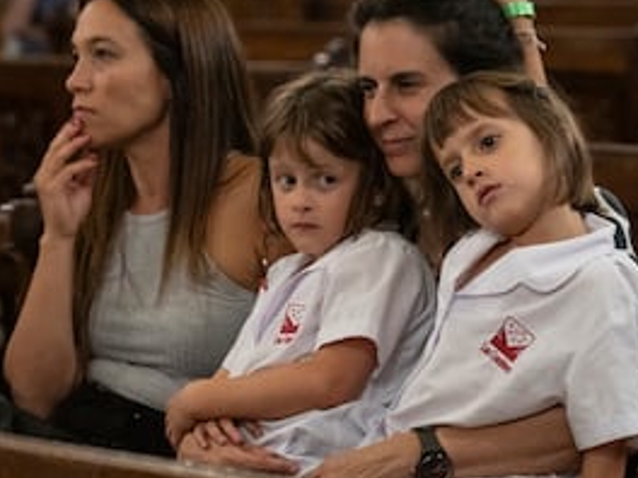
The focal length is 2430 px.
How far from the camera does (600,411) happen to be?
290 centimetres

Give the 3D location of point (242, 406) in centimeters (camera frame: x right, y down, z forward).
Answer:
(-10, 22, 326)

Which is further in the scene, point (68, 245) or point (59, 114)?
point (59, 114)

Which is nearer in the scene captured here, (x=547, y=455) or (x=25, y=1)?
(x=547, y=455)

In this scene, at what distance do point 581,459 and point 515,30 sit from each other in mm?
657

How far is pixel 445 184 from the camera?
313cm

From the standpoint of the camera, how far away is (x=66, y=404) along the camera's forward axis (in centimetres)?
372

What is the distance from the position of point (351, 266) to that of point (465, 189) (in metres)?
0.30

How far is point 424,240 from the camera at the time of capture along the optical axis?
3.25 meters

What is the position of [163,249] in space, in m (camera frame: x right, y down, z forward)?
(-0.24, 0.02, 3.73)

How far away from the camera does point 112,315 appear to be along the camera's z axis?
148 inches

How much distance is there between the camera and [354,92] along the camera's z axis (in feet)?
10.8

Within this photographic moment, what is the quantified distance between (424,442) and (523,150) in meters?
0.38

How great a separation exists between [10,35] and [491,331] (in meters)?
6.99

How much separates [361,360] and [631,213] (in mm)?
1449

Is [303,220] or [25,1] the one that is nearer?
[303,220]

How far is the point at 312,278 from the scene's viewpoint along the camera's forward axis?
3.29 m

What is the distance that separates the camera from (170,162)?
3.76 m

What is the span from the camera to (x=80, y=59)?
3759 millimetres

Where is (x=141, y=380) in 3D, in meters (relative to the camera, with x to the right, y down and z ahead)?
(-0.27, 0.22, 3.72)

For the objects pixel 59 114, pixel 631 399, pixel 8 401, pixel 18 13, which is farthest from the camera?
pixel 18 13

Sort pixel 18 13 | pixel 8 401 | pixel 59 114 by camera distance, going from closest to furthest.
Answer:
pixel 8 401
pixel 59 114
pixel 18 13

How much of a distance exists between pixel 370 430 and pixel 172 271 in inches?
20.8
